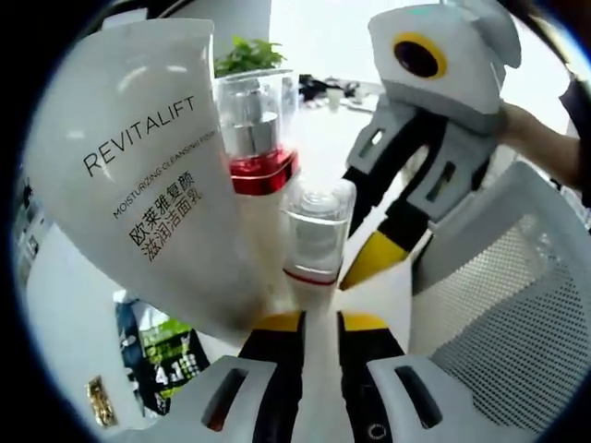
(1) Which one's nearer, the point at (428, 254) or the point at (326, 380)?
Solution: the point at (326, 380)
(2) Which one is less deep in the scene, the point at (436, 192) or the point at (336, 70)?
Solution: the point at (436, 192)
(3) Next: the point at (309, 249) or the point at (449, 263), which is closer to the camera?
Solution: the point at (309, 249)
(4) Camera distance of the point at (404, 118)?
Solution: 98mm
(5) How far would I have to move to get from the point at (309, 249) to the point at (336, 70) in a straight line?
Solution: 2111mm
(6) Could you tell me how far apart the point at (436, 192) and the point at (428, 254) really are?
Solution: 128mm
